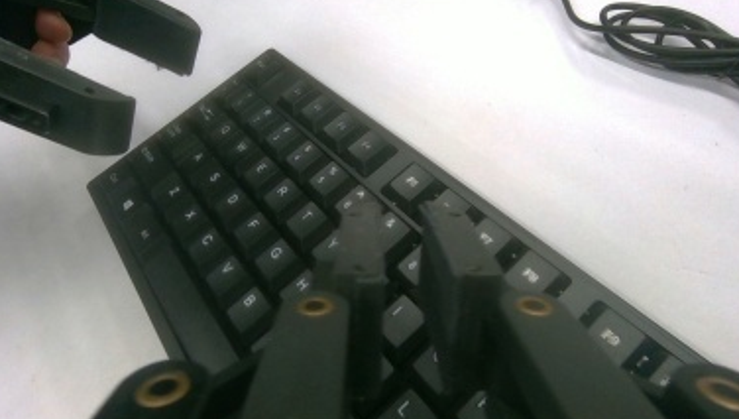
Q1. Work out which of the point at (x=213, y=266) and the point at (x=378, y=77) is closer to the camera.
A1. the point at (x=213, y=266)

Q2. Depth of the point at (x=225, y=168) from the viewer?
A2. approx. 8.0 in

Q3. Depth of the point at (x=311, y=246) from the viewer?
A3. approx. 6.5 in

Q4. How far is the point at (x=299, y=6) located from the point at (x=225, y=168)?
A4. approx. 6.2 in

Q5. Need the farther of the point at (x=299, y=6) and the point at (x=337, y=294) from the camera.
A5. the point at (x=299, y=6)

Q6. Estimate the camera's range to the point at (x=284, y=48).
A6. approx. 10.9 in

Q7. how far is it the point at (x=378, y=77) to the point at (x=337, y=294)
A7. approx. 7.6 in

